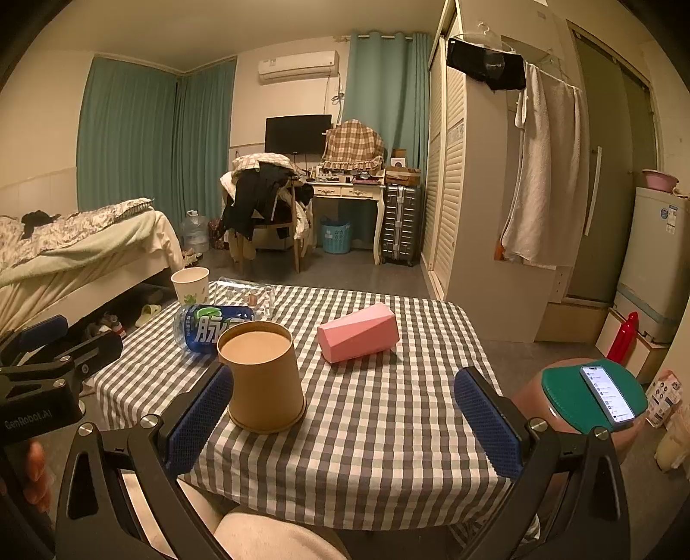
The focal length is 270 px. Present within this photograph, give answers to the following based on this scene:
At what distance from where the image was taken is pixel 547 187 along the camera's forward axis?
2.820ft

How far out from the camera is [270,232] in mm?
2416

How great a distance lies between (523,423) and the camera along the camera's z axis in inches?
2.43

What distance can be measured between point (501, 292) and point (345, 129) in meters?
2.101

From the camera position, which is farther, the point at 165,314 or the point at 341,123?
the point at 341,123

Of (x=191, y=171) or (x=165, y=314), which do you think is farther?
(x=191, y=171)

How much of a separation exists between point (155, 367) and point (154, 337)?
94mm

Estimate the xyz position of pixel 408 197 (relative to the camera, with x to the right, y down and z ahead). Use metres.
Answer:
(0.537, -0.781, 2.123)

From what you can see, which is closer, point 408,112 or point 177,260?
point 177,260

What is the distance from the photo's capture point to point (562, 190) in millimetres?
864

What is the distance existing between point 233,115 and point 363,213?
202.0cm

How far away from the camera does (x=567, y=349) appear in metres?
1.142

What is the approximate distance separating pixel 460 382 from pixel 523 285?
1.329 meters

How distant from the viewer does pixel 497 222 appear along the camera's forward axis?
1040 mm

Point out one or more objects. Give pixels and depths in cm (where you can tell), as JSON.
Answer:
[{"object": "phone", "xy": [603, 396]}, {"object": "pink box", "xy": [358, 331], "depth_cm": 33.0}]

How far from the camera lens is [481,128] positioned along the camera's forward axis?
0.892m

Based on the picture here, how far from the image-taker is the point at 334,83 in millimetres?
2172

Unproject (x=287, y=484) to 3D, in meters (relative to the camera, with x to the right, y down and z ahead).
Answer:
(-0.053, 0.179, 0.191)
